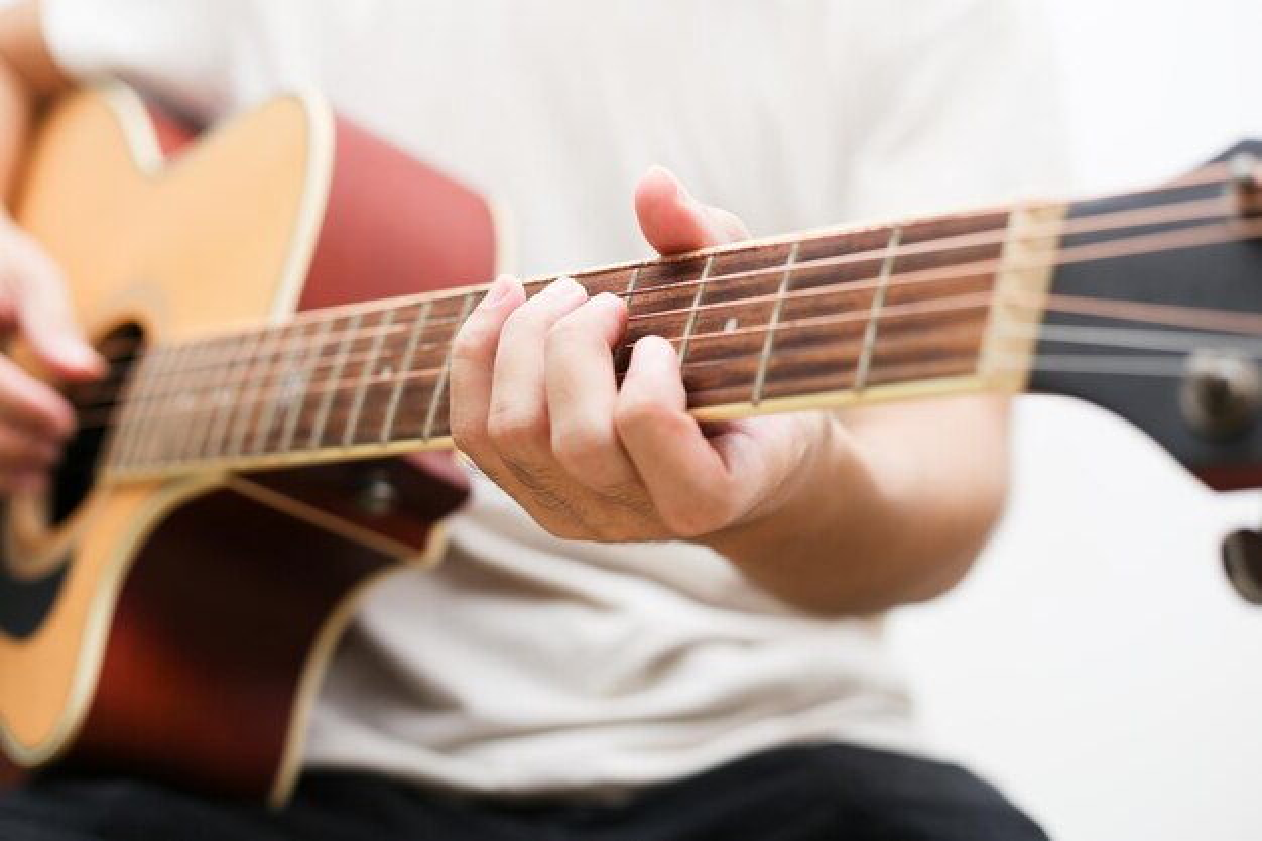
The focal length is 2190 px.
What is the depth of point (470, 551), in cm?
99.9
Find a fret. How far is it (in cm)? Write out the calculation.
Location: (775, 323)
Endpoints: (754, 404), (795, 243)
Span in the image = √((795 − 754)² + (404 − 243)²) = 166 px
Actual span ≈ 5.0 cm
Depth = focal length × actual span ÷ span in the image = 2190 × 5.0 ÷ 166 = 66.0 cm
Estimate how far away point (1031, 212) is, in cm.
61.7
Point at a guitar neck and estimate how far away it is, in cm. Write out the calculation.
Location: (694, 303)
Endpoints: (121, 416), (1049, 271)
Span in the image = √((1049 − 121)² + (416 − 271)²) = 939 px
Actual span ≈ 28.7 cm
Depth = focal length × actual span ÷ span in the image = 2190 × 28.7 ÷ 939 = 66.9 cm
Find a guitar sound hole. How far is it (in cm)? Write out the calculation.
Location: (91, 422)
Endpoints: (53, 525), (128, 325)
Span in the image = √((128 − 53)² + (525 − 325)²) = 214 px
Actual span ≈ 10.1 cm
Depth = focal length × actual span ÷ span in the image = 2190 × 10.1 ÷ 214 = 103.4 cm
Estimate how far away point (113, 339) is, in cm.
107.0
